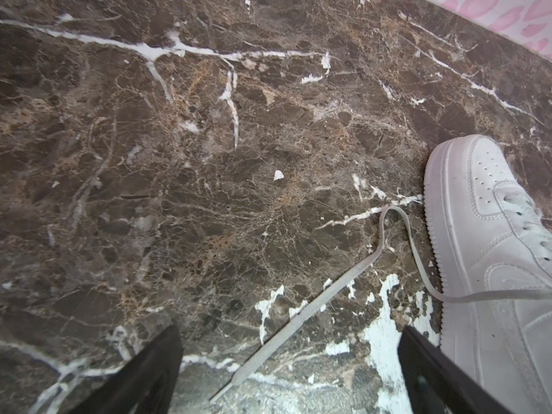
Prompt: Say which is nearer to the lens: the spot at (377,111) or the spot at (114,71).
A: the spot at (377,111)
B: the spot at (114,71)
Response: B

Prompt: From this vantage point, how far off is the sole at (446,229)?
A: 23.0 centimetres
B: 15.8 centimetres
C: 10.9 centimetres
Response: A

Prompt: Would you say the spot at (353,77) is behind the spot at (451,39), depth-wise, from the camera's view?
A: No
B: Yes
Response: A

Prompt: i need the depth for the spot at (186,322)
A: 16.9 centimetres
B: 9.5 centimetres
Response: A

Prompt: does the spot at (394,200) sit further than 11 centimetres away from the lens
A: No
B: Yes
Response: B

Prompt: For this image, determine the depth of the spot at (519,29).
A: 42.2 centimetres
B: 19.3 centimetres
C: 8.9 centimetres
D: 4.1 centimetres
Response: A

